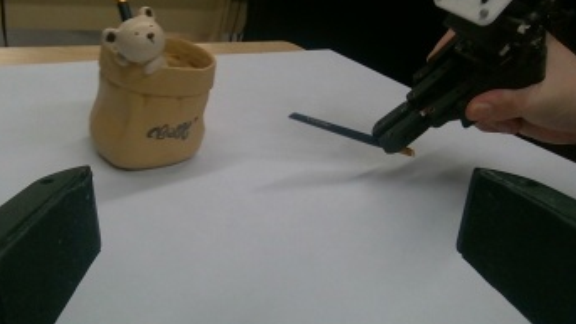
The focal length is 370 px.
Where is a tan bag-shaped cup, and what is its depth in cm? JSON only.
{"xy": [146, 126], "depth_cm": 23.8}
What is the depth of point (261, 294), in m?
0.20
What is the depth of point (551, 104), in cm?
28.1
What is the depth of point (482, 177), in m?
0.09
